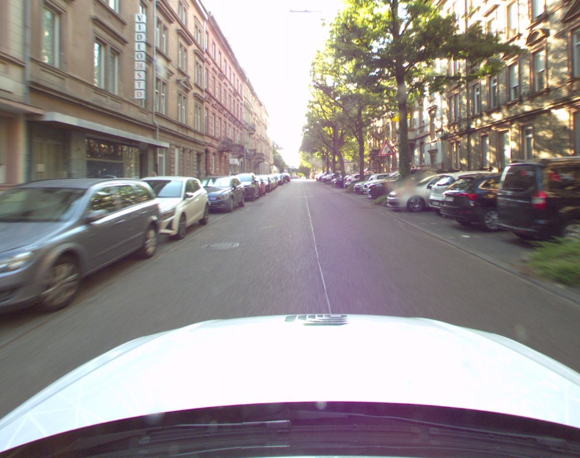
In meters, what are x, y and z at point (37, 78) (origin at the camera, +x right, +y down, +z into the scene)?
(-7.80, -4.62, 11.72)

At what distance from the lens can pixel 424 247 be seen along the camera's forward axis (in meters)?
7.81

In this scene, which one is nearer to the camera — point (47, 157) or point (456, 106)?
point (47, 157)

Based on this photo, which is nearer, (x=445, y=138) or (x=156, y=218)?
(x=156, y=218)

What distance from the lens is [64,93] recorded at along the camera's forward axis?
1266 cm

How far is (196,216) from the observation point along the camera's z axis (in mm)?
10749

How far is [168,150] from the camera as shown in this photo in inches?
928

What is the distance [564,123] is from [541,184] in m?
12.2

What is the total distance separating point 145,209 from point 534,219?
7.23 meters

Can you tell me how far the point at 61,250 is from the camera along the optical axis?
4.68m

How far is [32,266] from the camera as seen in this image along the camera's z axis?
167 inches

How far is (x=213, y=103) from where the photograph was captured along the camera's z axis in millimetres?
34752

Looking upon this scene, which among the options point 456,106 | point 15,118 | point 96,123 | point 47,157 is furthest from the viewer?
point 456,106

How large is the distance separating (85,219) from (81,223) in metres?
0.08

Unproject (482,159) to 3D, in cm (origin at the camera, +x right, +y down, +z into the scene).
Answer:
(1257, -448, 2380)

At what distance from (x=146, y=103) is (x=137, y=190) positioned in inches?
593

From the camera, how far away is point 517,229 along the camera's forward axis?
728 cm

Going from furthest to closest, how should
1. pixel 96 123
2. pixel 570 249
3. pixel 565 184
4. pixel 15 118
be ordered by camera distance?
pixel 96 123 → pixel 15 118 → pixel 565 184 → pixel 570 249

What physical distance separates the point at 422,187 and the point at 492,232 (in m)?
5.40

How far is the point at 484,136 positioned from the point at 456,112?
4.18 m

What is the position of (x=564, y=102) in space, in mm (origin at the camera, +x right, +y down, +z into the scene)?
(11949, -5403, 15336)

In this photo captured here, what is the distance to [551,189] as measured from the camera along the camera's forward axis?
22.2 ft

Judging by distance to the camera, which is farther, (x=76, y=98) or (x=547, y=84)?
(x=547, y=84)
